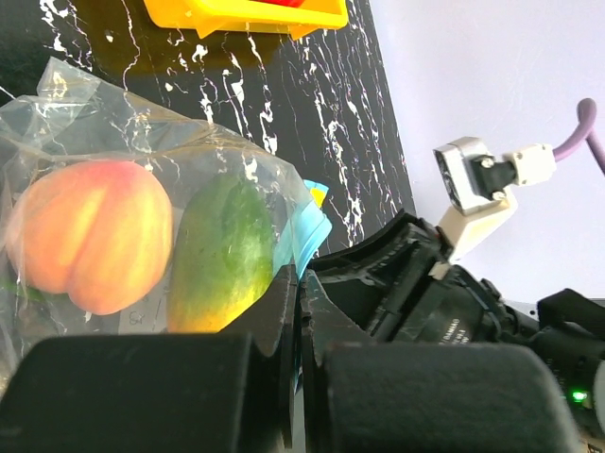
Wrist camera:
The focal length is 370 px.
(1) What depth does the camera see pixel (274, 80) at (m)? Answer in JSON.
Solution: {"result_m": 0.397}
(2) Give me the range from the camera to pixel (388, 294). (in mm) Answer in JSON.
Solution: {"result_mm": 211}
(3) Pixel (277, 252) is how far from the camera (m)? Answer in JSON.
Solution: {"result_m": 0.150}
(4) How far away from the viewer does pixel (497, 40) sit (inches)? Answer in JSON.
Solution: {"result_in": 24.6}
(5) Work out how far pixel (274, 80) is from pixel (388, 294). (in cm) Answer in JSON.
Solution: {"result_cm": 28.4}
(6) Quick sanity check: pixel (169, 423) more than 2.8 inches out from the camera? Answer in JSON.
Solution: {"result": false}
